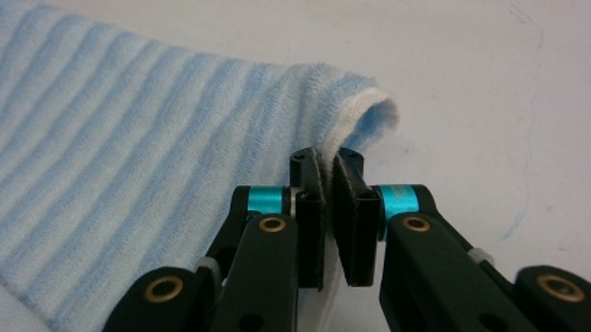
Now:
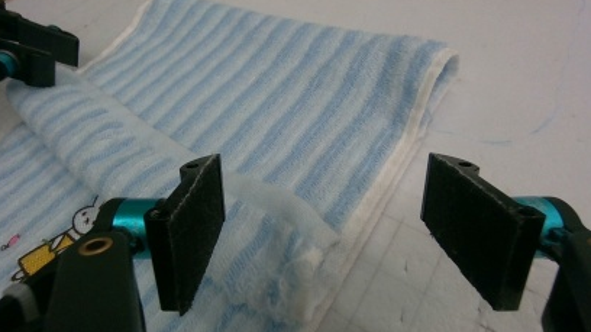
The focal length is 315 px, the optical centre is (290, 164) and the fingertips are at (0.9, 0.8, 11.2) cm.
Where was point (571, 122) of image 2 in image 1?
[548, 218]
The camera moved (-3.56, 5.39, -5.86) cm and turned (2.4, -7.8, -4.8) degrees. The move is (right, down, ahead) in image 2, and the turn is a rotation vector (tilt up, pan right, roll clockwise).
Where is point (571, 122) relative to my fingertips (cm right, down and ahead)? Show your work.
In image 1: (548, 218)
Lens distortion: small
Corrected for the turn = (548, 218) rotated by (-2.4, 7.8, 4.8) degrees = (625, 267)
Parallax in y = 267 - 122 = 145 px
Pixels from centre = 267 - 164 = 103 px
Depth = (focal length * move down - pixels from centre * move ahead) / parallax = (315 * 5.39 - 103 * (-5.86)) / 145 = (1697.85 - (-603.58)) / 145 = 2301.43 / 145 = 15.9 cm
Right of the camera = (x - centre x) * depth / focal length = (571 - 290) * 15.9 / 315 = 14.2 cm
Down from the camera = (y - centre y) * depth / focal length = (122 - 164) * 15.9 / 315 = -2.1 cm
From the fingertips = (right, down, depth) - fingertips = (14.2, -2.1, 15.9) - (0.9, 0.8, 11.2) = (13.3, -2.9, 4.7) cm
Between the fingers? no
